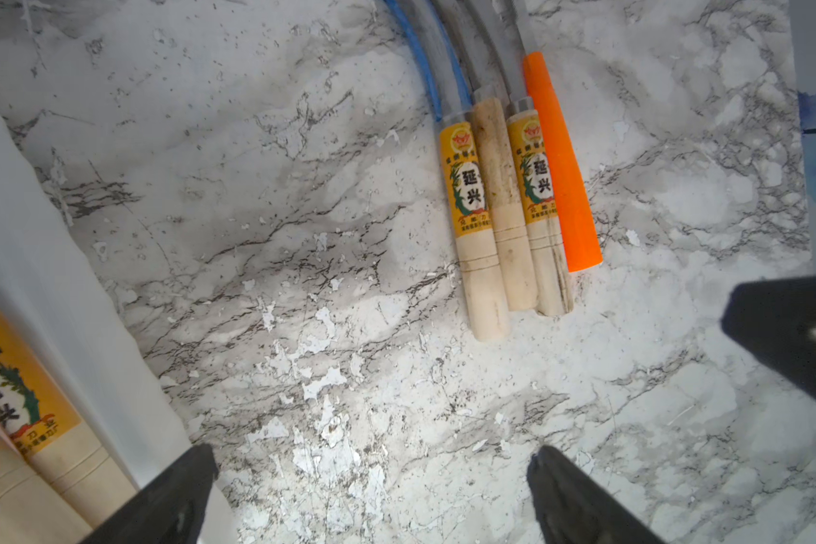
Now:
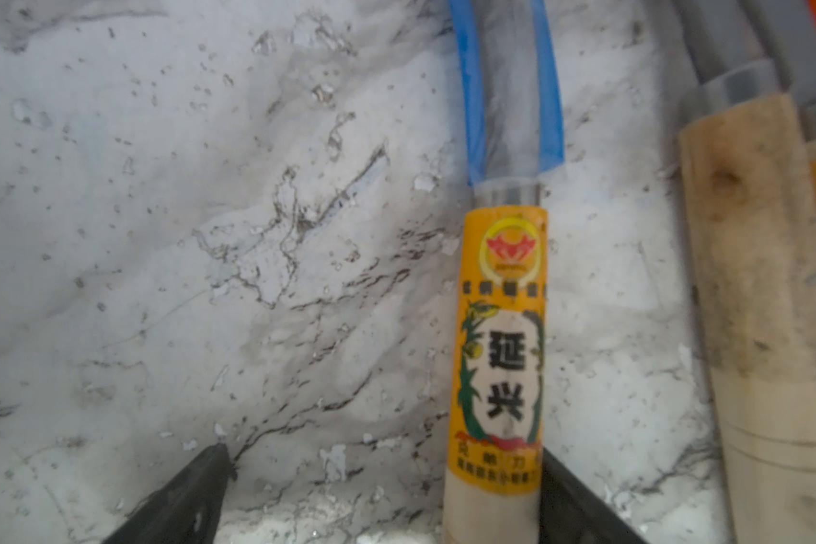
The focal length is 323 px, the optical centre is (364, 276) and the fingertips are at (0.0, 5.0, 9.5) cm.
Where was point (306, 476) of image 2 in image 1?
[306, 247]
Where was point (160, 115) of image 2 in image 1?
[239, 53]
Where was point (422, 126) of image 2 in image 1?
[369, 84]
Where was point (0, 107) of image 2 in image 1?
[146, 31]
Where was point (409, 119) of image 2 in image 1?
[364, 80]
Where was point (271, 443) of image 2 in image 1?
[289, 229]
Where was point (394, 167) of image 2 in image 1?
[355, 101]
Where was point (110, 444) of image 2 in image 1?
[199, 222]
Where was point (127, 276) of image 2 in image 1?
[215, 133]
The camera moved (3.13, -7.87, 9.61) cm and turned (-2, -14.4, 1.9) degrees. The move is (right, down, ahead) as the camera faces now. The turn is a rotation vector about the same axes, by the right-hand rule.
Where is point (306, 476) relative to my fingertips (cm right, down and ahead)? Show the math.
Same point in image 1: (306, 247)
Lens distortion: small
Corrected for the turn = (306, 247) rotated by (2, 14.4, -1.9) degrees = (387, 237)
Disparity in y = 237 − 476 = -239 px
Pixels from centre = 237 − 276 = -39 px
Depth = (focal length × move down − pixels from centre × move ahead) ÷ disparity = (323 × (-7.87) − (-39) × 9.61) ÷ (-239) = (-2542.01 − (-374.79)) ÷ (-239) = -2167.22 ÷ (-239) = 9.1 cm
Right of the camera ≈ -1.6 cm
Down from the camera ≈ 5.3 cm
From the fingertips = (right, down, depth) − fingertips = (-1.6, 5.3, 9.1) − (0.0, 5.0, 9.5) = (-1.6, 0.3, -0.4) cm
If I closed now, would that point be between the fingertips? yes
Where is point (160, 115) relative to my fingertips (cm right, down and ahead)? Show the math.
Same point in image 1: (239, 53)
Lens distortion: small
Corrected for the turn = (239, 53) rotated by (2, 14.4, -1.9) degrees = (317, 54)
Disparity in x = 317 − 160 = 157 px
Pixels from centre = 317 − 364 = -47 px
Depth = (focal length × move right − pixels from centre × move ahead) ÷ disparity = (323 × 3.13 − (-47) × 9.61) ÷ 157 = (1010.99 − (-451.67)) ÷ 157 = 1462.66 ÷ 157 = 9.3 cm
Right of the camera ≈ -5.9 cm
Down from the camera ≈ -4.4 cm
From the fingertips = (right, down, depth) − fingertips = (-5.9, -4.4, 9.3) − (0.0, 5.0, 9.5) = (-5.9, -9.4, -0.2) cm
If I closed now, would that point be between the fingertips? no
